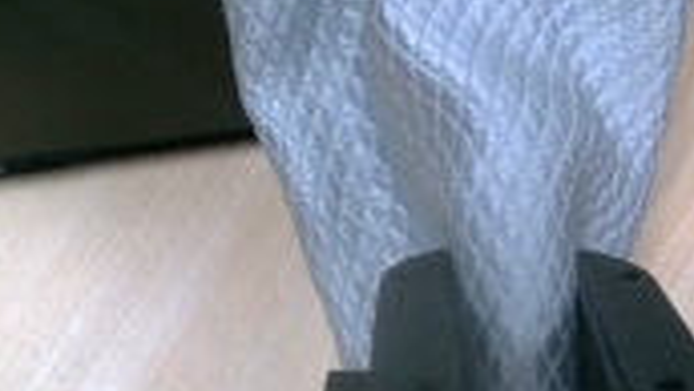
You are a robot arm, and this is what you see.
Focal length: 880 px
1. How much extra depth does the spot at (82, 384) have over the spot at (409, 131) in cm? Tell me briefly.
Roughly 8.2 centimeters farther from the camera.
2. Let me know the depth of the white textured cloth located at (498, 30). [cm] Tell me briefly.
9.0 centimeters, roughly.
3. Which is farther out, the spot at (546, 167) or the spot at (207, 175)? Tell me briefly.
The spot at (207, 175), I'd say.
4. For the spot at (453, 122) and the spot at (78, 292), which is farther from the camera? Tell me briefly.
The spot at (78, 292) is more distant.
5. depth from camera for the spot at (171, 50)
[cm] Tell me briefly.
15.5 centimeters from the camera.
